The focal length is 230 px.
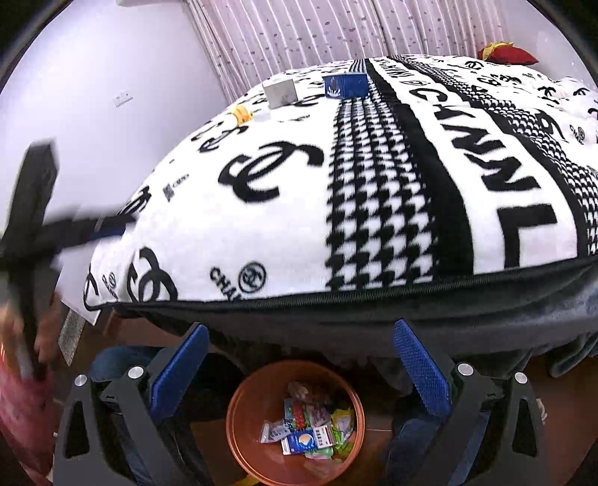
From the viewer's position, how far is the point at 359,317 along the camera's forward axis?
0.166 meters

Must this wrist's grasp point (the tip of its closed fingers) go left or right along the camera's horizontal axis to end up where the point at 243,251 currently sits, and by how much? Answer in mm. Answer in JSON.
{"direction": "left", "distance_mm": 49}

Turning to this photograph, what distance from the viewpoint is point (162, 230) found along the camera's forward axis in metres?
0.233

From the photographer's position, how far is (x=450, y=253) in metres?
0.130

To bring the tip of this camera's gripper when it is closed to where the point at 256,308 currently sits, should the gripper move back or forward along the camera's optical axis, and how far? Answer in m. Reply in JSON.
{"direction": "forward", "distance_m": 0.049}

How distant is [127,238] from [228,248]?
21.3cm

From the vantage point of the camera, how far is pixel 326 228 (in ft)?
0.543

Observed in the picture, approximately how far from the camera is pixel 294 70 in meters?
1.092

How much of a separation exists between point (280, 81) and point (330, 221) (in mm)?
409

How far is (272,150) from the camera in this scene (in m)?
0.240

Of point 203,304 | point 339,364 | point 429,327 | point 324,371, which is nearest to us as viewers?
point 429,327

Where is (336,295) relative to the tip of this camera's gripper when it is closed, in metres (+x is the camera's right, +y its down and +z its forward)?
(0.024, -0.012, 0.027)

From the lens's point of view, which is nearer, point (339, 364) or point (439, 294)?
point (439, 294)

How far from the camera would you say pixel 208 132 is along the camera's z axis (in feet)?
1.489

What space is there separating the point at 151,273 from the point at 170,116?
191.5 cm

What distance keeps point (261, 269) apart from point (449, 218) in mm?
147

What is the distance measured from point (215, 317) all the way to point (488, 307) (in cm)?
23.4

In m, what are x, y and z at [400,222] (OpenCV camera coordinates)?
(0.069, -0.026, 0.147)

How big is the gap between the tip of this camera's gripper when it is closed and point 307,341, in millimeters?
134

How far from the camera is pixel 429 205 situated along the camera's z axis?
14.3cm

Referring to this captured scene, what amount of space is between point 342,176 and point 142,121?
6.017 ft

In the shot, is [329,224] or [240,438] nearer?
[329,224]

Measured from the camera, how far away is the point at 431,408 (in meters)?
0.061

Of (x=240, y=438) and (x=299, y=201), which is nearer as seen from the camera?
(x=299, y=201)

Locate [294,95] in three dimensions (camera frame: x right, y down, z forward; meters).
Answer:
(-0.014, -0.355, 0.404)

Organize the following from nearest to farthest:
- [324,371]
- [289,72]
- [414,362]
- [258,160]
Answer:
[414,362] → [258,160] → [324,371] → [289,72]

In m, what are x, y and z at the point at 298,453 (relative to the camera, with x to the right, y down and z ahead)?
(-0.007, 0.437, 0.384)
